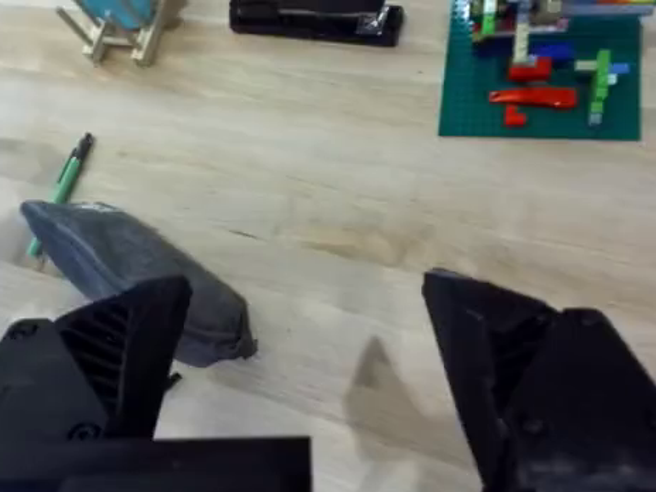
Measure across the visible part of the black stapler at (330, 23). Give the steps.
Physical span ≈ 18.1 cm
Opposite edges: (231, 23), (402, 23)
Span in the image = 402 - 231 = 171 px
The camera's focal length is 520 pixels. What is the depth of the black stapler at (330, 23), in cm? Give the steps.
Distance = focal length · physical span / span in the image = 520 · 18.1 / 171 = 55.0 cm
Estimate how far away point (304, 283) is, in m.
0.462
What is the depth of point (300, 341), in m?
0.448
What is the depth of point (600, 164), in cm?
42.4
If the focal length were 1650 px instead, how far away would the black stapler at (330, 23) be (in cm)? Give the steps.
Distance = focal length · physical span / span in the image = 1650 · 18.1 / 171 = 174.6 cm
